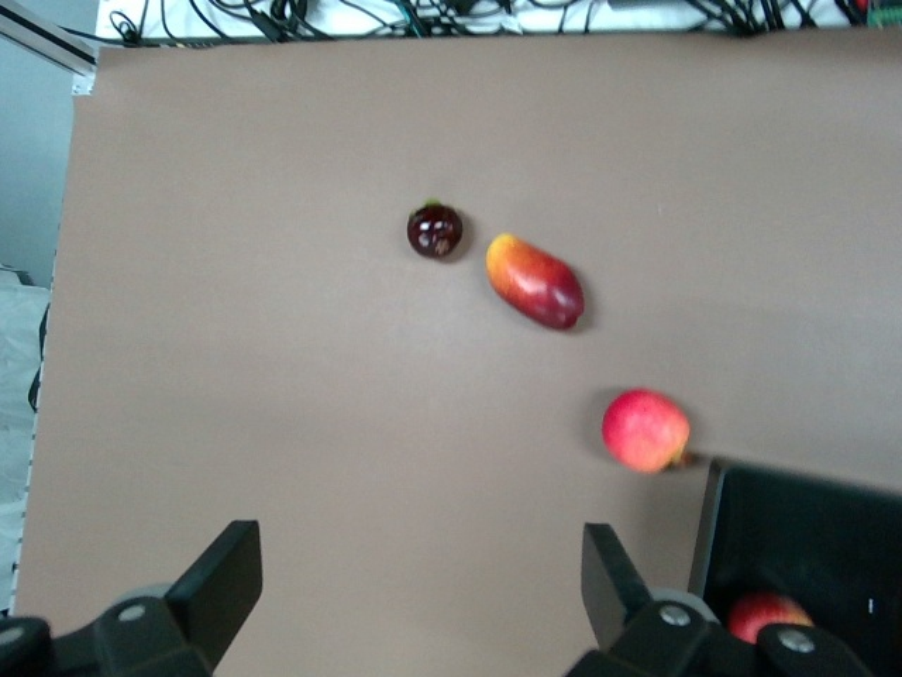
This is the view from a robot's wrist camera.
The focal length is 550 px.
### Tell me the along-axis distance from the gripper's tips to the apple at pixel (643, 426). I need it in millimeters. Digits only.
324

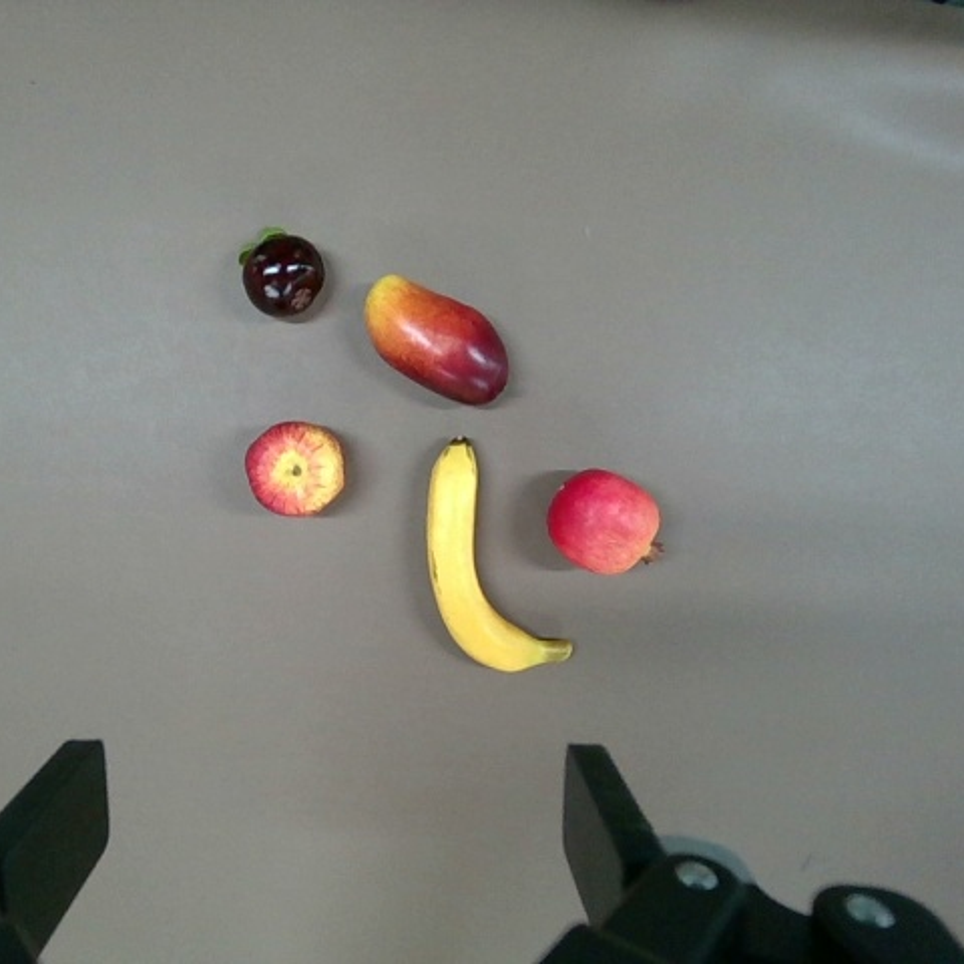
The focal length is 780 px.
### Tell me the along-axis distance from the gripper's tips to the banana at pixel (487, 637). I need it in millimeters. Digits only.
420

